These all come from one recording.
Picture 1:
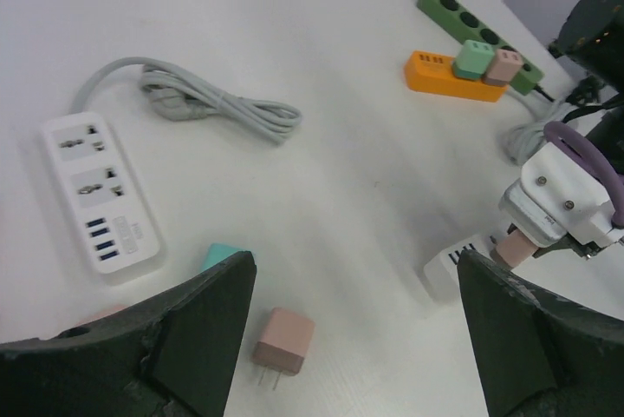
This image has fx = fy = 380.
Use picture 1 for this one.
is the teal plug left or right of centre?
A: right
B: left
A
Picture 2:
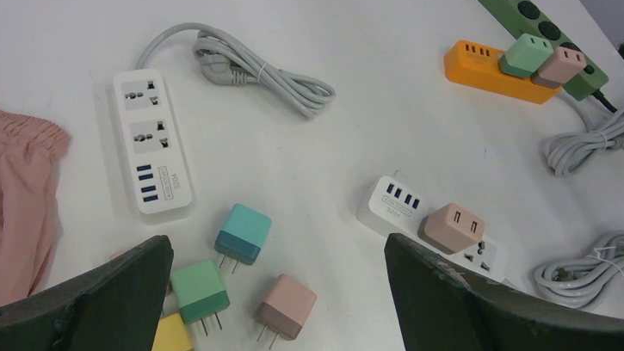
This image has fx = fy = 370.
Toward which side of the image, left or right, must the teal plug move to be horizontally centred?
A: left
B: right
A
